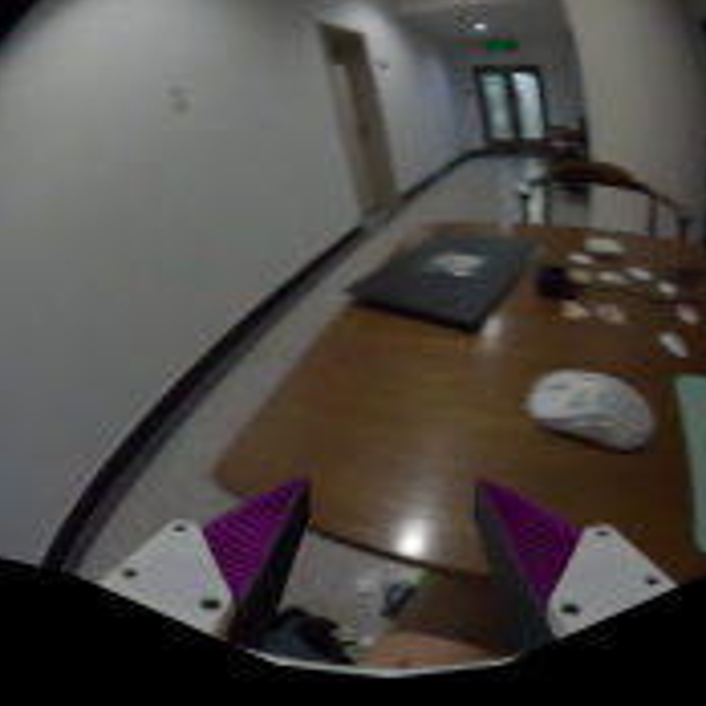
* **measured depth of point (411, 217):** 344cm
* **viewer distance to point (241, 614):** 7cm
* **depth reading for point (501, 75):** 457cm
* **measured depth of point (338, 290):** 242cm
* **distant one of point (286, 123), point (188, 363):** Point (286, 123)
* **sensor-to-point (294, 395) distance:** 41cm
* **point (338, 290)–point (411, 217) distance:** 157cm
